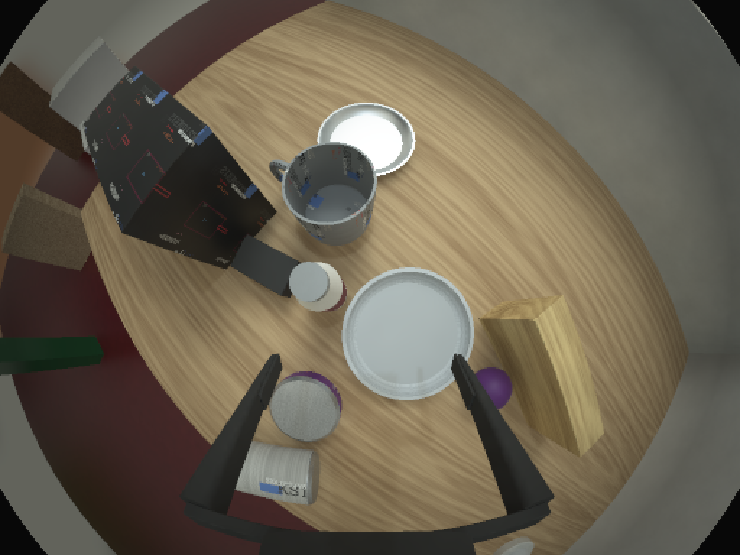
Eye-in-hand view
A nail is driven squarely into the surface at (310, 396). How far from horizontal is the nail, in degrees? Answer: Roughly 90 deg
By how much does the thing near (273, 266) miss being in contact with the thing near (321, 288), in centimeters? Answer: Roughly 2.0 centimeters
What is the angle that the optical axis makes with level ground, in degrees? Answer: Roughly 82 deg
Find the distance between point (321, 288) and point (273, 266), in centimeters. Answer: Roughly 11.8 centimeters
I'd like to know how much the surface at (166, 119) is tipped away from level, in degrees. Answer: Roughly 0 deg
